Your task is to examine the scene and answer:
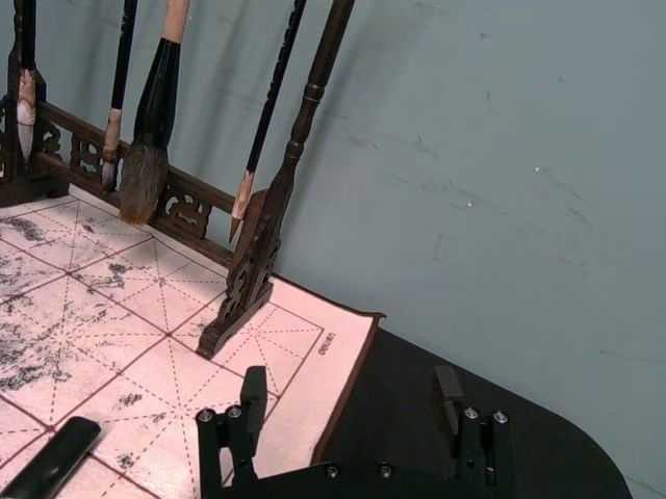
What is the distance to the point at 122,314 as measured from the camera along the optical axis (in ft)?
1.029

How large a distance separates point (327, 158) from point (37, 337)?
0.272m

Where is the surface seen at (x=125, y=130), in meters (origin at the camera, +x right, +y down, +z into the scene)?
(-0.226, -0.131, 0.448)

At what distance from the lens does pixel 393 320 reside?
42.9cm

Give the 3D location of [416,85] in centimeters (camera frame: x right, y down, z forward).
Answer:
(7.5, -14.2, 35.4)

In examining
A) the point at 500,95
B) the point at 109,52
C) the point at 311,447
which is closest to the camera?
the point at 311,447

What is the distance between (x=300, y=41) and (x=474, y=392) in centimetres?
36.2

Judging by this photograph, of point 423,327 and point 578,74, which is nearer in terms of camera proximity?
point 578,74

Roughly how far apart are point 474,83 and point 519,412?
0.983ft

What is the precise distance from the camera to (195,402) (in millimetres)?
271

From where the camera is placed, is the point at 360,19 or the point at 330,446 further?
the point at 360,19

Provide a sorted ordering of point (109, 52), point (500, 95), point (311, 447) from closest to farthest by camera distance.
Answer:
point (311, 447)
point (500, 95)
point (109, 52)

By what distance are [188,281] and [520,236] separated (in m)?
0.307

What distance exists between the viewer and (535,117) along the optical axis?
337mm

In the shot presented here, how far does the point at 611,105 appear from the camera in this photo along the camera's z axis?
0.320m

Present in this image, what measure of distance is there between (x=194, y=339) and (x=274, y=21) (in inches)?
11.32

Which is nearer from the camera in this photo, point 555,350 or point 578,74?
point 578,74

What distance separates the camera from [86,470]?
0.214 metres

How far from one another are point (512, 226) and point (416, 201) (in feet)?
0.291

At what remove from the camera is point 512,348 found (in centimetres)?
40.5

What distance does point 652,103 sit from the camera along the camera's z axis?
12.32 inches

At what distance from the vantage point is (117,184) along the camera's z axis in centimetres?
35.1

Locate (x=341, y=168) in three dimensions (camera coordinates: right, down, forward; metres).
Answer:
(0.011, -0.078, 0.395)
